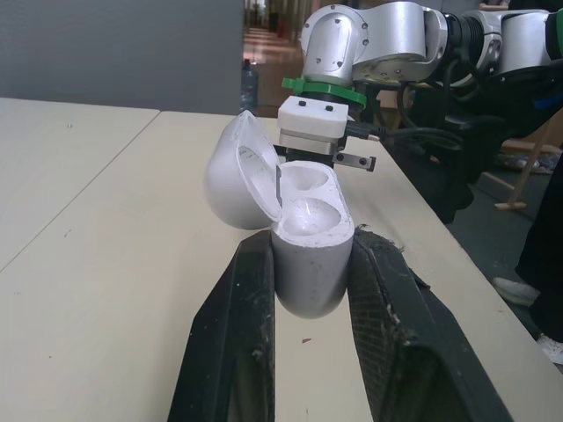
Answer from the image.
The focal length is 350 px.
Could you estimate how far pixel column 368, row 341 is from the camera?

72 mm

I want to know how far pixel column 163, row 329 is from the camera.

221 mm

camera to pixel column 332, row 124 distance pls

253 mm

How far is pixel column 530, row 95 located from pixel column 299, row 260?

355 mm

